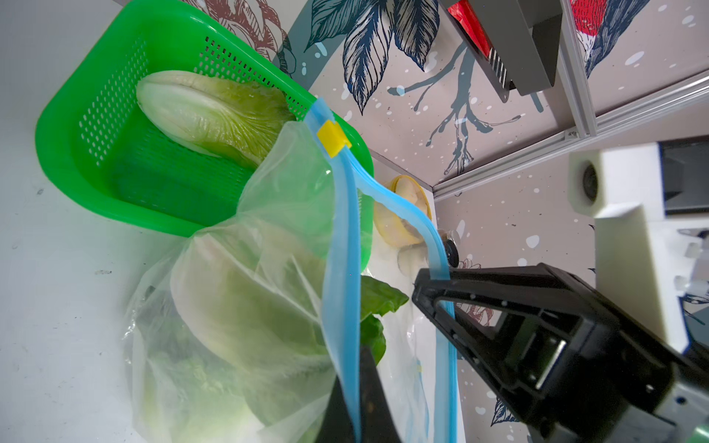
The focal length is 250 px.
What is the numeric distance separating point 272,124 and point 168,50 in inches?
5.90

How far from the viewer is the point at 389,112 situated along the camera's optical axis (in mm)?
616

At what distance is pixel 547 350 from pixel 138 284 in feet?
1.21

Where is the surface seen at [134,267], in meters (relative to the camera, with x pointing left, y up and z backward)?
(0.247, -0.054, -0.280)

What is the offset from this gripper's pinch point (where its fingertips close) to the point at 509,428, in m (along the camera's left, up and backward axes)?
(-0.391, -0.447, -0.526)

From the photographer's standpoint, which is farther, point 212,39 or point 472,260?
point 472,260

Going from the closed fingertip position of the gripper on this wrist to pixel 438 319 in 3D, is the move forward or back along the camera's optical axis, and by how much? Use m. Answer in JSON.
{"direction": "forward", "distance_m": 0.056}

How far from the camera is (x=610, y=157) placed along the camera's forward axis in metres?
0.12

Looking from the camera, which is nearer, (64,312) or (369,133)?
(64,312)

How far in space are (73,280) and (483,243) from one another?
858 mm

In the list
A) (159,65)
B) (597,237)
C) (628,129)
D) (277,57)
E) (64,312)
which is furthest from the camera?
(628,129)

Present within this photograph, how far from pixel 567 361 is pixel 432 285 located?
0.07 metres

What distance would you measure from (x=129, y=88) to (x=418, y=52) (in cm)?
46.6

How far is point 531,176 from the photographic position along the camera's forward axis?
709 millimetres

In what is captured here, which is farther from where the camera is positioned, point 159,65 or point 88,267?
point 159,65

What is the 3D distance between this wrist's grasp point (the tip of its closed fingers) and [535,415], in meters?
0.10

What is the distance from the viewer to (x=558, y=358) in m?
0.12

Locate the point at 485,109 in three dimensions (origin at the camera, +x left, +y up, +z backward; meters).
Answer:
(-0.334, 0.253, -0.626)

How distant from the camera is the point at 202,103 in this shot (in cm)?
29.5

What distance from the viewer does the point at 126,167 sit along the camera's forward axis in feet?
0.97

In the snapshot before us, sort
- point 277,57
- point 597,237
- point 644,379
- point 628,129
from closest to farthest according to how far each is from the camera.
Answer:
point 644,379 < point 597,237 < point 277,57 < point 628,129

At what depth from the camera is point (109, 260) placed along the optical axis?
268 mm

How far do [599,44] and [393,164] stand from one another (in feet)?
1.56

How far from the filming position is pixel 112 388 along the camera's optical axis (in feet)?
0.81

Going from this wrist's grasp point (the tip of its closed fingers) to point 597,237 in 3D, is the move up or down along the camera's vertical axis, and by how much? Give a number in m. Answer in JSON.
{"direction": "up", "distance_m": 0.039}

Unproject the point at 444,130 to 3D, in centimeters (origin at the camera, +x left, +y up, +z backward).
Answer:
(-25.1, 22.2, -68.5)

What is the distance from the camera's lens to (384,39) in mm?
462
